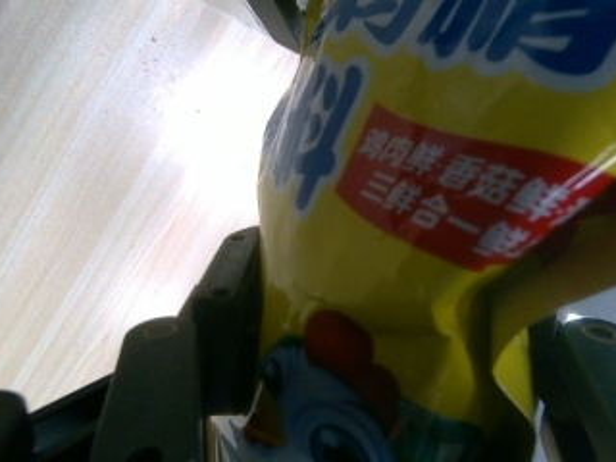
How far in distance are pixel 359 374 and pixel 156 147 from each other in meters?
0.214

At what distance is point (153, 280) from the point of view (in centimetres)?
32.3

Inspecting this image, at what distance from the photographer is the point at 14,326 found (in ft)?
0.739

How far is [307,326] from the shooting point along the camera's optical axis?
0.223 feet

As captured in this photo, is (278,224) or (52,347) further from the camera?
(52,347)

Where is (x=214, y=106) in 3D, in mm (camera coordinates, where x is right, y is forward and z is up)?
(-60, 270, 80)

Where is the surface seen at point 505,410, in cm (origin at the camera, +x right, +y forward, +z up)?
(3.0, 6.3, -2.7)

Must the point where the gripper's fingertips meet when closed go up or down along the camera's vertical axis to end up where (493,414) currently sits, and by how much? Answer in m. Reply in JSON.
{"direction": "down", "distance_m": 0.021}

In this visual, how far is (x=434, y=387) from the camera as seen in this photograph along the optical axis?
60 millimetres

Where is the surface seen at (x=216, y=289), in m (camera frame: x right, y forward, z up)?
(-0.018, 0.081, -0.011)

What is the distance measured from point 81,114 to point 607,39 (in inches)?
7.66

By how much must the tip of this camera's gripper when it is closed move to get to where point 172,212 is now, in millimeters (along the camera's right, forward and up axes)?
(-107, 188, 20)

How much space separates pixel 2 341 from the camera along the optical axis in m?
0.225

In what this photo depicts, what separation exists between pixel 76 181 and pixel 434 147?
19.8cm

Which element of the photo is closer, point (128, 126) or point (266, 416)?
point (266, 416)

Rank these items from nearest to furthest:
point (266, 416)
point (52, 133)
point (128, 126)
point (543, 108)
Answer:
point (543, 108)
point (266, 416)
point (52, 133)
point (128, 126)

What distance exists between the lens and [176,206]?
11.85 inches

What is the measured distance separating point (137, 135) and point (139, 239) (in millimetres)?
88

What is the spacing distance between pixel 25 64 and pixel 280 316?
145 millimetres

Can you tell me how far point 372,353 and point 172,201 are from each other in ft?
0.835

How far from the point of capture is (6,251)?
192 millimetres

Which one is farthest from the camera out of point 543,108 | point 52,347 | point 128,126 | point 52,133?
point 52,347

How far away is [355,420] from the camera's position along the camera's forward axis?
6.4 cm

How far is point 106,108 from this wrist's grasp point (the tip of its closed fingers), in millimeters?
147

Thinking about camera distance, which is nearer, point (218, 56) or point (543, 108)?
point (543, 108)

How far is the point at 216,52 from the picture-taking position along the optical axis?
0.240 metres

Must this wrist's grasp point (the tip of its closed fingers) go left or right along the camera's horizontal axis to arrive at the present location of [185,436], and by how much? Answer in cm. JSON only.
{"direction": "left", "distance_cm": 2.6}
